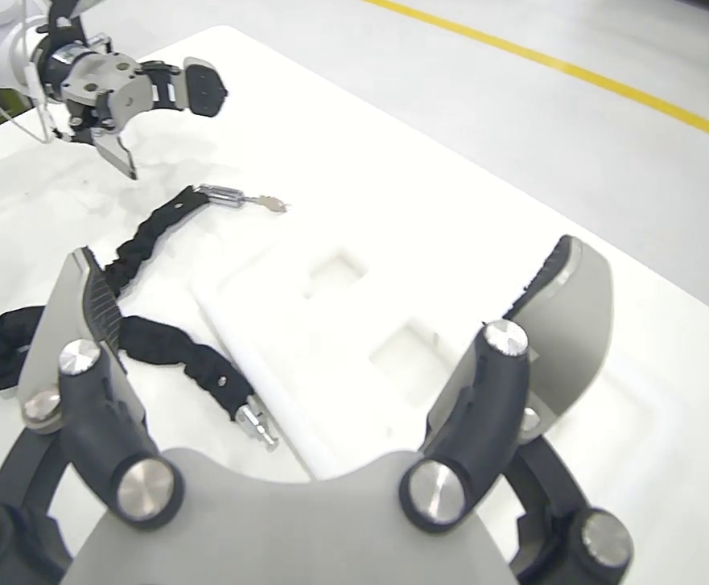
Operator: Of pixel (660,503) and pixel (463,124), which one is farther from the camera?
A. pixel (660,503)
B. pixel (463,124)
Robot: B
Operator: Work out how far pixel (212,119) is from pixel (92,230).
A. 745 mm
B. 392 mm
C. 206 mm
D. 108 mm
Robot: C
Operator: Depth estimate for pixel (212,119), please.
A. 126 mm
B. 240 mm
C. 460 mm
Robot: C
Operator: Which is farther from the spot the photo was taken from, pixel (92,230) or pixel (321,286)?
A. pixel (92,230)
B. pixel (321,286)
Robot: A
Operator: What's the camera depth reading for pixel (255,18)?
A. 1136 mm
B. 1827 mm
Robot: B
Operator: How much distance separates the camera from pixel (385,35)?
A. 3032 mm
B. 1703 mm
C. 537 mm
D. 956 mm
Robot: B
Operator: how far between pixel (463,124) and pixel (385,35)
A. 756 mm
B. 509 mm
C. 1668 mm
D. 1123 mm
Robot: A
